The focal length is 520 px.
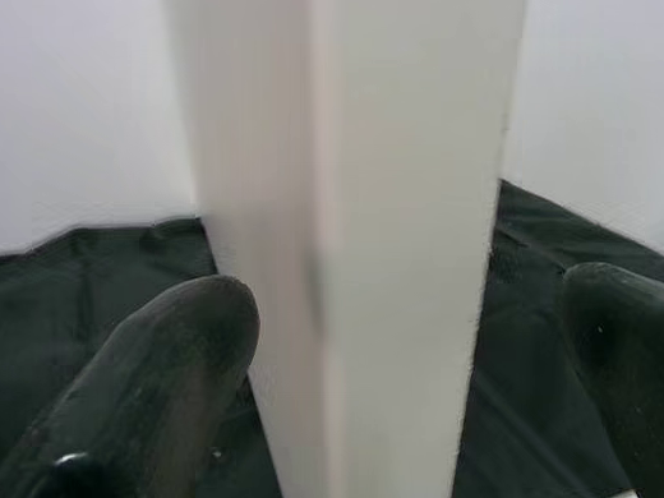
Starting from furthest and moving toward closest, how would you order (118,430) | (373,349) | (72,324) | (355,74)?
1. (72,324)
2. (373,349)
3. (355,74)
4. (118,430)

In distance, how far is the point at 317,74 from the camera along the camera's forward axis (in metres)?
0.081

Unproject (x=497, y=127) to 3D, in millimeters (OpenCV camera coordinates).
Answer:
(29, -22, 91)

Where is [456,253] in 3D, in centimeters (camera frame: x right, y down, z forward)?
(2.4, 0.1, 10.0)

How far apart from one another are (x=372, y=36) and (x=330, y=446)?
9.4 centimetres

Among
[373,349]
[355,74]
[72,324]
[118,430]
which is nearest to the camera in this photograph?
[118,430]

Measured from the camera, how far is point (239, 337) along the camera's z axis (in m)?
0.092

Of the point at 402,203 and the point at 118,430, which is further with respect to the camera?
the point at 402,203

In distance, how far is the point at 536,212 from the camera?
2.016 feet

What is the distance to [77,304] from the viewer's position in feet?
1.527

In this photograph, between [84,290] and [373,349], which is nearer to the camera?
[373,349]

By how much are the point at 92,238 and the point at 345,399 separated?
504 mm

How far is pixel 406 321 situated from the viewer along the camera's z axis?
0.105 meters

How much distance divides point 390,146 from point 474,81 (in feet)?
0.057

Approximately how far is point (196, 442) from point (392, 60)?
0.204 ft

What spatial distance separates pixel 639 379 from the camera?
0.233 feet

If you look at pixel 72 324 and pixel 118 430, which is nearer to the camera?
pixel 118 430

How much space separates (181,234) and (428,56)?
516 mm

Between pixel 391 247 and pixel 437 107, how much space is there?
2.6 cm

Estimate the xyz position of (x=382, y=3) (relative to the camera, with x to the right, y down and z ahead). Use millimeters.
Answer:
(7, -36, 76)

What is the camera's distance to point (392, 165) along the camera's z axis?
8.9cm

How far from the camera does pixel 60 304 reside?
0.466 metres

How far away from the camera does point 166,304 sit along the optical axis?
0.083m
